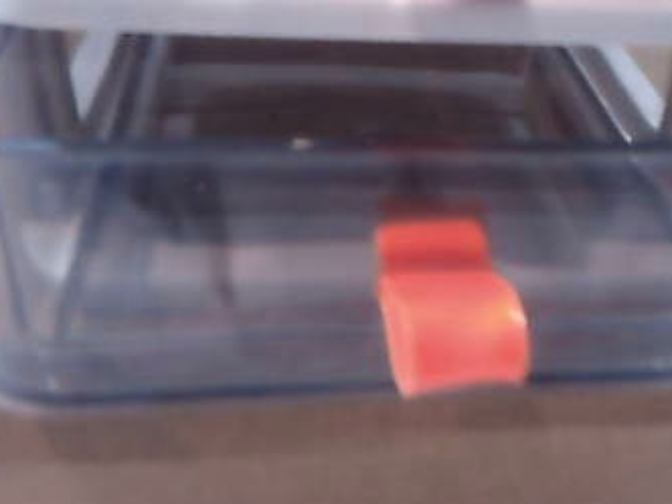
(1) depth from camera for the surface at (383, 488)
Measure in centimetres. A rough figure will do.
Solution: 18 cm
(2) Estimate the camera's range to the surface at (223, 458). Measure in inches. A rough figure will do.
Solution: 7 in
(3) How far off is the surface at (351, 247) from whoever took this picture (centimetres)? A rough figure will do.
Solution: 15 cm
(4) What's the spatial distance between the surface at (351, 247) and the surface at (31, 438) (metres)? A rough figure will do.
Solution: 0.07 m
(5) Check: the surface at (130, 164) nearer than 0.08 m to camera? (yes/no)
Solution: no
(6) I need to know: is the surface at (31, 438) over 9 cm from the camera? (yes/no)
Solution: yes
